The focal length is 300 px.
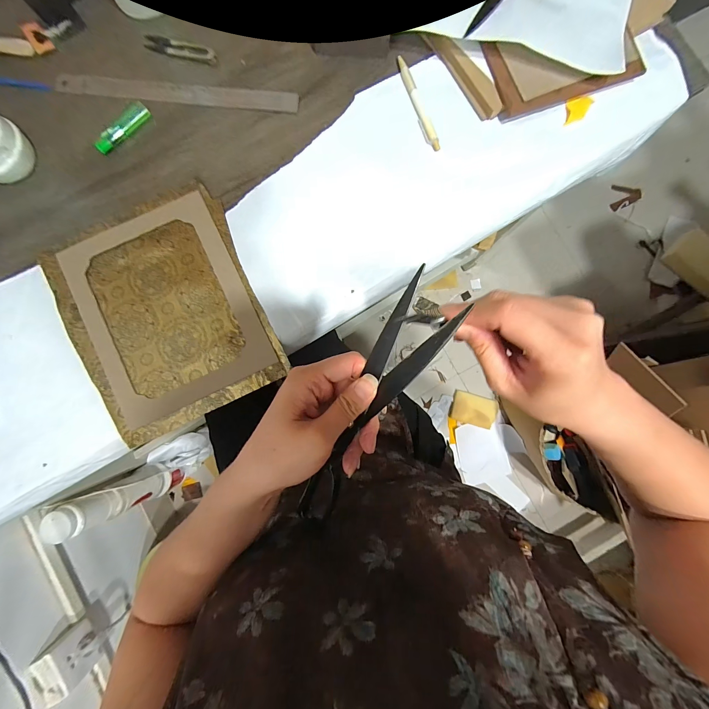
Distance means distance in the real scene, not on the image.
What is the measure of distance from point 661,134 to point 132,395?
1831mm

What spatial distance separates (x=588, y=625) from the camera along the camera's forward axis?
0.583 ft

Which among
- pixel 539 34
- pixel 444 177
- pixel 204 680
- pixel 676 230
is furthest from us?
pixel 676 230

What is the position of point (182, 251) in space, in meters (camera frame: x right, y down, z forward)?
(-0.221, -0.132, 0.383)

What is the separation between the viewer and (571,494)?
0.895 meters

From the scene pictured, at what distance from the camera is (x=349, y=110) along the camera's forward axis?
40.1cm

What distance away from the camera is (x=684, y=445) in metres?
0.234

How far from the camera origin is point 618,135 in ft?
1.453

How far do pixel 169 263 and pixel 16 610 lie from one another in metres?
0.771

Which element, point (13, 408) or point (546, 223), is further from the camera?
point (546, 223)

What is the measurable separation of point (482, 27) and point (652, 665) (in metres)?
0.595

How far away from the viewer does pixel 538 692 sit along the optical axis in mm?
151

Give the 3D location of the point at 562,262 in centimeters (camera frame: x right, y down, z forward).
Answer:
(77.0, -34.3, 110.7)

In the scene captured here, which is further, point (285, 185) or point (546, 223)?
point (546, 223)

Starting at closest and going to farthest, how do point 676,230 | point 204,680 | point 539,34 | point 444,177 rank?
point 204,680 → point 539,34 → point 444,177 → point 676,230

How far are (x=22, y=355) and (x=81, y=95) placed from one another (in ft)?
1.135

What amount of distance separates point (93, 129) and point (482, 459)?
1242 millimetres

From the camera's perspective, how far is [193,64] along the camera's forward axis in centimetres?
40.0

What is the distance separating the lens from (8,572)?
0.590 meters

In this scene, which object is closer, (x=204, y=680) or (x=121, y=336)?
(x=204, y=680)

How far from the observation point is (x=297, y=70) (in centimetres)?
39.8

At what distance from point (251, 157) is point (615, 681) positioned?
56.4 cm

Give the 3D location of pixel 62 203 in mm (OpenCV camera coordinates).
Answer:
(-376, -194, 385)
